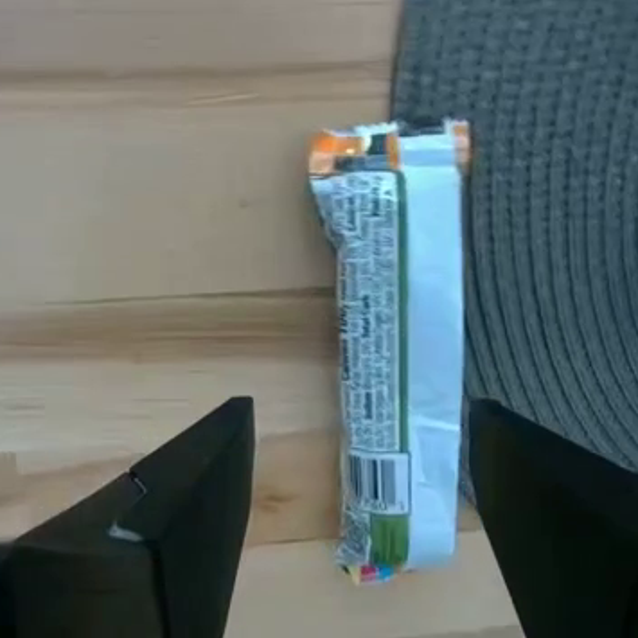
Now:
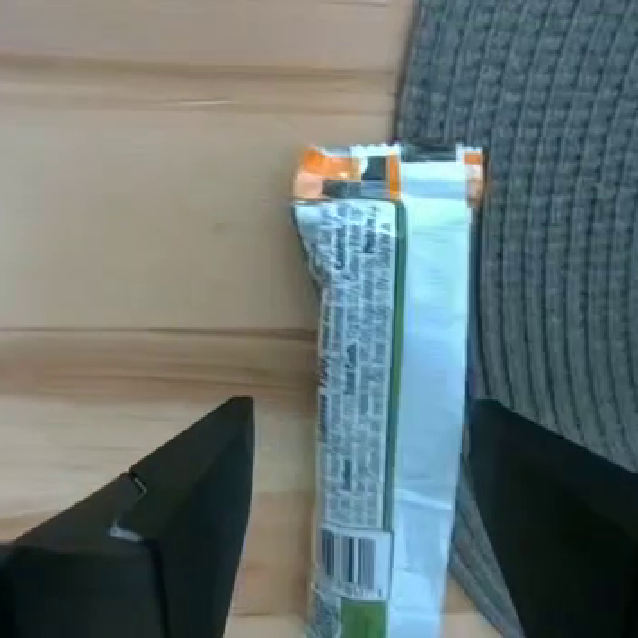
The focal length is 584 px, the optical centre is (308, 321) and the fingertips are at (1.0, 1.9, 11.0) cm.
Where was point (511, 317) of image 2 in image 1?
[502, 266]
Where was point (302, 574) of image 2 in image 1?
[334, 500]
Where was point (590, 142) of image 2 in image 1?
[562, 109]
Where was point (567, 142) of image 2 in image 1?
[541, 111]
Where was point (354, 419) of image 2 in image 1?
[372, 358]
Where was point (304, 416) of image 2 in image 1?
[329, 362]
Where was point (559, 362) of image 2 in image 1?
[548, 303]
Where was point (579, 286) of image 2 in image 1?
[561, 236]
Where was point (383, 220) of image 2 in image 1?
[386, 187]
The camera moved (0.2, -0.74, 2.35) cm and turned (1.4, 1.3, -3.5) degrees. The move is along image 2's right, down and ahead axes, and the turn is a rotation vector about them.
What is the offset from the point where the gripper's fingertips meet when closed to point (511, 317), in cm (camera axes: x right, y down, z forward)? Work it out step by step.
In image 1: (502, 266)
Lens distortion: small
With the camera's turn undone = (502, 266) rotated by (-1.4, -1.3, 3.5) degrees = (490, 292)
Disparity in y = 292 - 317 = -25 px
Pixels from centre = 292 - 321 = -29 px
Depth = (focal length * move down - pixels from centre * move ahead) / disparity = (584 * (-0.74) - (-29) * 2.35) / (-25) = (-432.16 - (-68.15)) / (-25) = -364.01 / (-25) = 14.6 cm
Right of the camera = (x - centre x) * depth / focal length = (511 - 308) * 14.6 / 584 = 5.1 cm
Down from the camera = (y - centre y) * depth / focal length = (317 - 321) * 14.6 / 584 = -0.1 cm
From the fingertips = (right, down, depth) - fingertips = (5.1, -0.1, 14.6) - (1.0, 1.9, 11.0) = (4.1, -2.0, 3.6) cm
Between the fingers? no
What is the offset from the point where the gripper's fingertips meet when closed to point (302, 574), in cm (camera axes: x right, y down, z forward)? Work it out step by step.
In image 1: (334, 500)
Lens distortion: small
With the camera's turn undone = (334, 500) rotated by (-1.4, -1.3, 3.5) degrees = (309, 516)
Disparity in y = 516 - 574 = -58 px
Pixels from centre = 516 - 321 = 195 px
Depth = (focal length * move down - pixels from centre * move ahead) / disparity = (584 * (-0.74) - 195 * 2.35) / (-58) = (-432.16 - 458.25) / (-58) = -890.41 / (-58) = 15.4 cm
Right of the camera = (x - centre x) * depth / focal length = (302 - 308) * 15.4 / 584 = -0.2 cm
Down from the camera = (y - centre y) * depth / focal length = (574 - 321) * 15.4 / 584 = 6.7 cm
From the fingertips = (right, down, depth) - fingertips = (-0.2, 6.7, 15.4) - (1.0, 1.9, 11.0) = (-1.2, 4.8, 4.4) cm
Between the fingers? no
